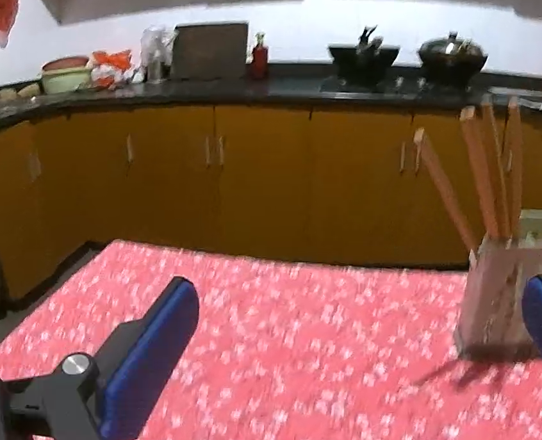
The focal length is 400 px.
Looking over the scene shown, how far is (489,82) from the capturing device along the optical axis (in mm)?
1687

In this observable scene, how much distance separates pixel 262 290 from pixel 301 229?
111.9 cm

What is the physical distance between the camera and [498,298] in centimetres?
31.0

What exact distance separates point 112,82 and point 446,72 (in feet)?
5.562

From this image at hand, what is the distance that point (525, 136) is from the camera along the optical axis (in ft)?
4.145

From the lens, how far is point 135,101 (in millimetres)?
1535

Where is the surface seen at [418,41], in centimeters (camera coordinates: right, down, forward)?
(70.2, -88.4, 170.1)

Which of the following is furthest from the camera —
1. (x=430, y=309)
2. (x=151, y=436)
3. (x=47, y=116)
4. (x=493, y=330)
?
(x=47, y=116)

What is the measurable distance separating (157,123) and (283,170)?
1.829 feet

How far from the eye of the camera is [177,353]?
10.5cm

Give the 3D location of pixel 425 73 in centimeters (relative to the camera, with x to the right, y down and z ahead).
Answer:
(66.4, -64.0, 154.2)

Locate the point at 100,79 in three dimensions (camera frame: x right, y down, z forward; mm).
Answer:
(-968, -715, 1913)

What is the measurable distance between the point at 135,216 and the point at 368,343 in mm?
1543

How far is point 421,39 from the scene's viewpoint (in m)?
1.694

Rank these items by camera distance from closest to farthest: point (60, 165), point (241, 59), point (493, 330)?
1. point (493, 330)
2. point (60, 165)
3. point (241, 59)

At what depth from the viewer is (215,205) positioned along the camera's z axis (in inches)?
64.45

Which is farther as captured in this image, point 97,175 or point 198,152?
point 97,175

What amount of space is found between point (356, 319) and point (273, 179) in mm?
1144

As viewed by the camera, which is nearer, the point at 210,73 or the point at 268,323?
the point at 268,323

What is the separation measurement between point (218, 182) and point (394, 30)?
112.7 centimetres

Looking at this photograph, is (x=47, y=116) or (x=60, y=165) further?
(x=60, y=165)

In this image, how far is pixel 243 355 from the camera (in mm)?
391

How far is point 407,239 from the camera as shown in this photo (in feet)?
5.041
